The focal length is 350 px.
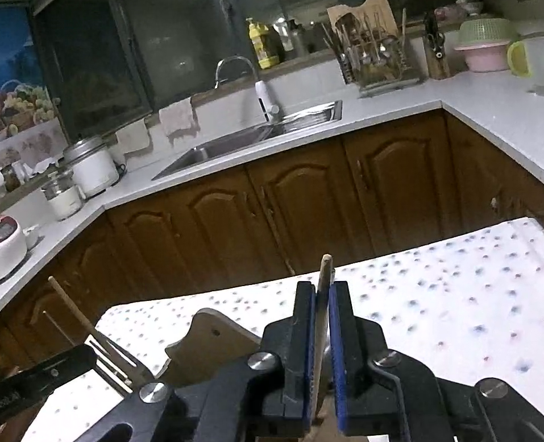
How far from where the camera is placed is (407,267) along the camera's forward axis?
1.467 feet

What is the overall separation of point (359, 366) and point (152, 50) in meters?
2.15

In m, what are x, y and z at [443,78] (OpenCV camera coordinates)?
(0.716, -0.604, 1.272)

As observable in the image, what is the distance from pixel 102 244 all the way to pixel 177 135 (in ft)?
2.40

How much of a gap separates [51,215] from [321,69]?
1614mm

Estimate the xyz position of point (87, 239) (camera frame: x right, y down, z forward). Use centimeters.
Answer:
(-77.9, 8.4, 133.1)

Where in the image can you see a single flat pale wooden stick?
(325, 283)

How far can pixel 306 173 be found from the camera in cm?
120.3

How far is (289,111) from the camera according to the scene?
162.6 centimetres

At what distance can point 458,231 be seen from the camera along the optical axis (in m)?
1.19

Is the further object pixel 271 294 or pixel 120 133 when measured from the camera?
pixel 120 133

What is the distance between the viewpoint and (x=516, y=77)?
953 mm

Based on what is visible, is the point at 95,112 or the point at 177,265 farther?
the point at 95,112

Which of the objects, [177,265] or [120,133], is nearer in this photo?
[177,265]

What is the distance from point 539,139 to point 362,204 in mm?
748

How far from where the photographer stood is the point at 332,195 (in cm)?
122.3

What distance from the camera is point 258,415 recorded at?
6.6 cm

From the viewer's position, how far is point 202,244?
142.6 centimetres
